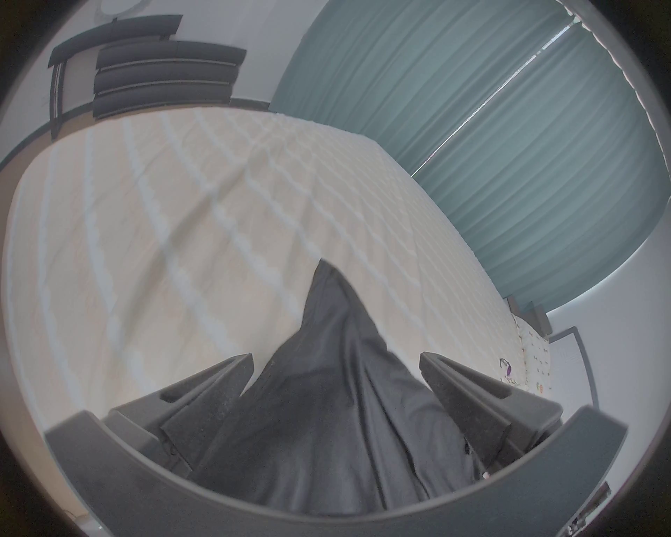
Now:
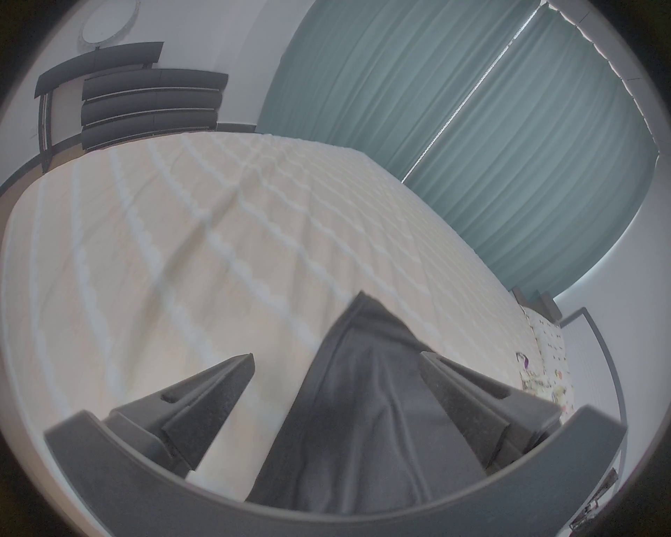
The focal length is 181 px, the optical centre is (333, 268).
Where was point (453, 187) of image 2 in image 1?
[461, 188]
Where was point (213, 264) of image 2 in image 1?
[215, 235]
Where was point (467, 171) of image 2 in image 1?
[477, 173]
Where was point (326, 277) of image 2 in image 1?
[320, 258]
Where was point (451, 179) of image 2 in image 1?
[461, 179]
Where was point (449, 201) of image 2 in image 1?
[456, 200]
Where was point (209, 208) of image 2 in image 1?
[216, 182]
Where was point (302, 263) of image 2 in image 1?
[299, 242]
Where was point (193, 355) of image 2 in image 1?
[190, 315]
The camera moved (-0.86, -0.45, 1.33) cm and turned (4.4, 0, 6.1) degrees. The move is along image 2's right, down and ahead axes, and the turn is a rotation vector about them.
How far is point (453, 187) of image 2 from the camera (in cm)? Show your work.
Match in image 1: (461, 188)
Lens distortion: too large to triangulate
Estimated depth ~ 110.6 cm
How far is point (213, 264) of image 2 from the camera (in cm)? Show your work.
Match in image 1: (215, 235)
Lens distortion: too large to triangulate
Estimated depth ~ 16.3 cm
